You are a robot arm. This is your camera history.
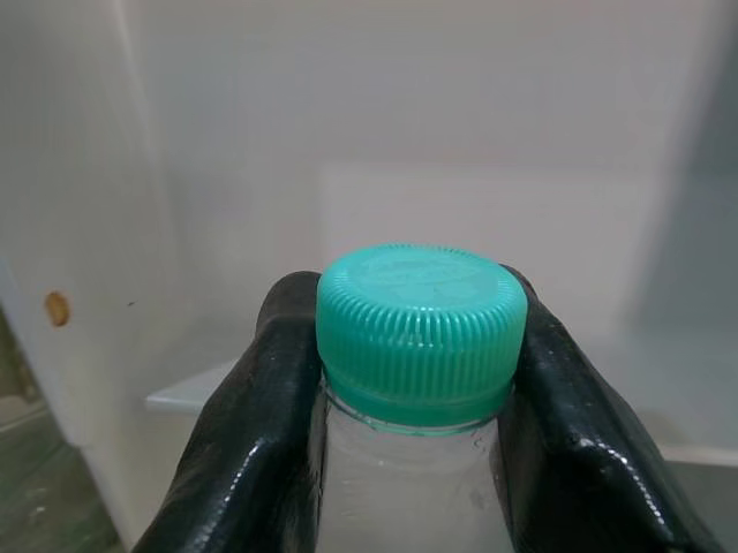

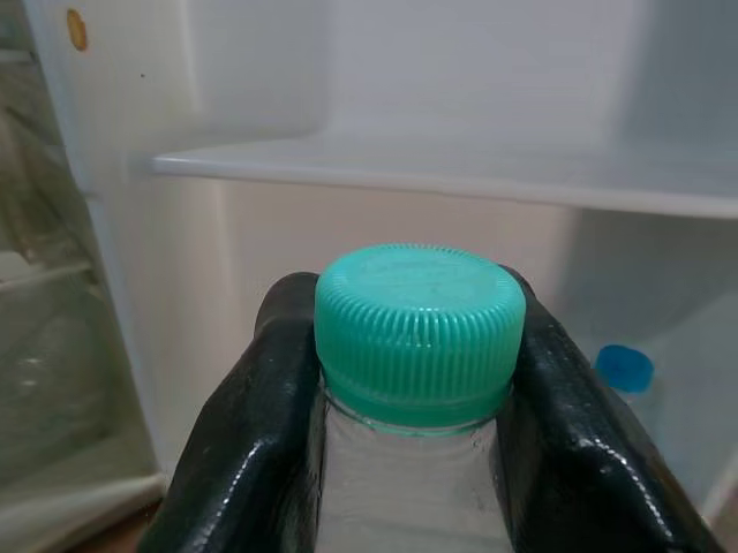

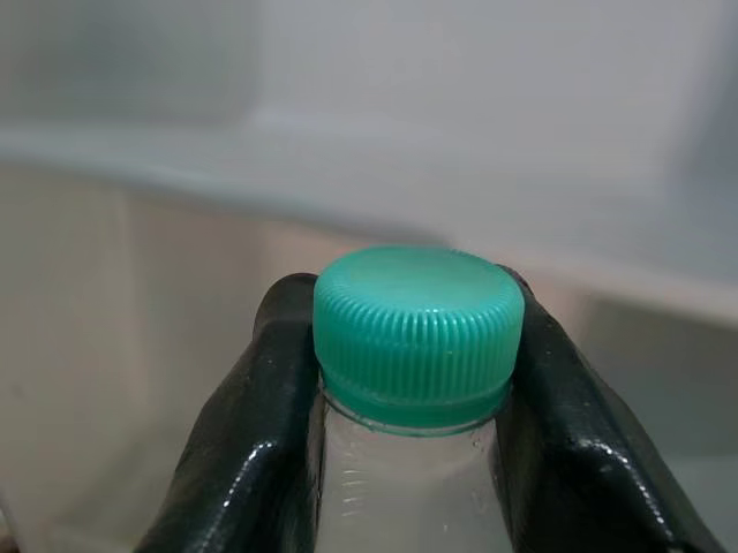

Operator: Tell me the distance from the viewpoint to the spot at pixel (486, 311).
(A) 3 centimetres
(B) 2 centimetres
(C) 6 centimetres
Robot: (C) 6 centimetres
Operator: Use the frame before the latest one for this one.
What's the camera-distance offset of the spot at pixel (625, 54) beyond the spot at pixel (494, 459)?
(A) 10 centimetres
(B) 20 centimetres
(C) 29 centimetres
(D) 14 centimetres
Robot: (D) 14 centimetres
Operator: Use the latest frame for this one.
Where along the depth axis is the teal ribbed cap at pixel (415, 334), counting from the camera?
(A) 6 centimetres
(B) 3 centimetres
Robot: (A) 6 centimetres
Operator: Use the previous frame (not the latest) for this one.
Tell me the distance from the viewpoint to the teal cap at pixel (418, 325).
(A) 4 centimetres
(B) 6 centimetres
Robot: (B) 6 centimetres
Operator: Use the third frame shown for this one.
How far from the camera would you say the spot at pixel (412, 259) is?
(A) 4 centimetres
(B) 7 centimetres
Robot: (B) 7 centimetres
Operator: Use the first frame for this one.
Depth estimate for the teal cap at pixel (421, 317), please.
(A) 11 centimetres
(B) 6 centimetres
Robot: (B) 6 centimetres
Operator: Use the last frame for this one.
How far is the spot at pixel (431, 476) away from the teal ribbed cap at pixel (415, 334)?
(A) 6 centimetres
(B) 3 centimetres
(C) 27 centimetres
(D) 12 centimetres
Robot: (B) 3 centimetres
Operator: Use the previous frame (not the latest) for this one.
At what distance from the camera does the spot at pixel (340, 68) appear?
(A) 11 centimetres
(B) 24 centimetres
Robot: (B) 24 centimetres
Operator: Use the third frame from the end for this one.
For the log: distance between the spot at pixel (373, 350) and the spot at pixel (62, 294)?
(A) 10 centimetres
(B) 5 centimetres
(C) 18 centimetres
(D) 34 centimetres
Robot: (C) 18 centimetres
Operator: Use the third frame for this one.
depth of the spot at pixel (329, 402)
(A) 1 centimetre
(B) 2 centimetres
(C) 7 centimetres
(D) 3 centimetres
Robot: (C) 7 centimetres
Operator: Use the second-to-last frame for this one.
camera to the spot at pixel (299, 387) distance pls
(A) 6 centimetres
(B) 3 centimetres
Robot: (A) 6 centimetres
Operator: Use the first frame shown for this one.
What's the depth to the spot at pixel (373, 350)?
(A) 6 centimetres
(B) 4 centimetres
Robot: (A) 6 centimetres
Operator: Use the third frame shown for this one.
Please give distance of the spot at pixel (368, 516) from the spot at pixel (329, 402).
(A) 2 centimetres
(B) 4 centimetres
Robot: (A) 2 centimetres
